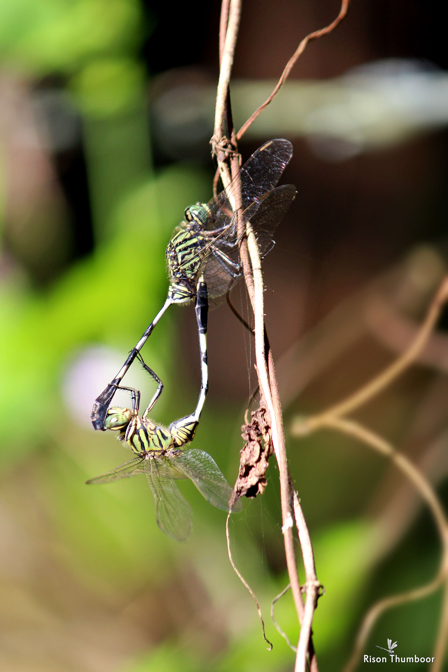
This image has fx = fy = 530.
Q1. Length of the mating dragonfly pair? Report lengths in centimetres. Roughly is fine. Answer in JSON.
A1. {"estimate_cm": 8}

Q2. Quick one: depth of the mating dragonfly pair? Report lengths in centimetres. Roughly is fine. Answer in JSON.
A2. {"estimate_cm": 11}

